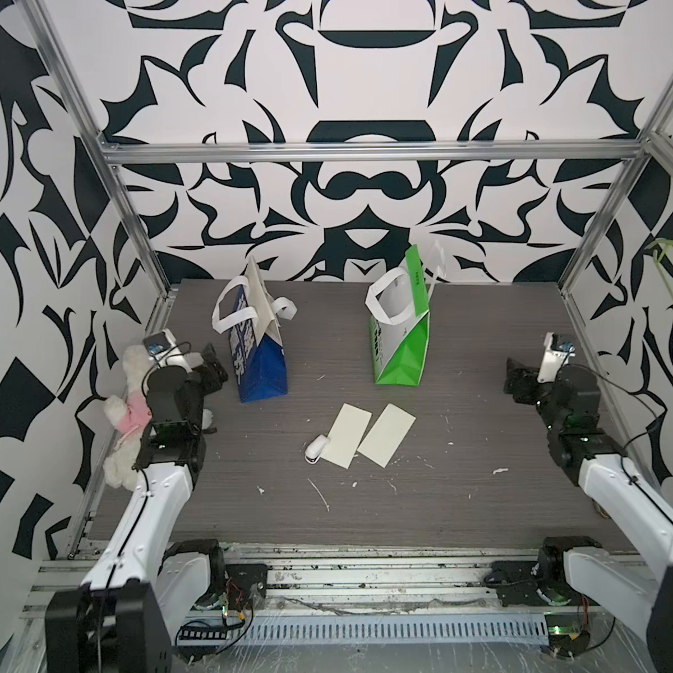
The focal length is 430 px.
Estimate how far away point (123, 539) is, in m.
0.464
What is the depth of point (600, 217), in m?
1.080
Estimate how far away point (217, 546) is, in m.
0.697
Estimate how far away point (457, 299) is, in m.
1.223
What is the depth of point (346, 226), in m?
1.125
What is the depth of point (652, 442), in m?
0.941
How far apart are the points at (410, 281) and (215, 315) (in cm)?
43.0
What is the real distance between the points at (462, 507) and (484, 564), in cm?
10.2
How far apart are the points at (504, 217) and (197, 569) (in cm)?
102.5
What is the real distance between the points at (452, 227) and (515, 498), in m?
0.673
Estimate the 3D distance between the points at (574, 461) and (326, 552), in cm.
48.2
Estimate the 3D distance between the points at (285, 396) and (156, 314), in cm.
50.9
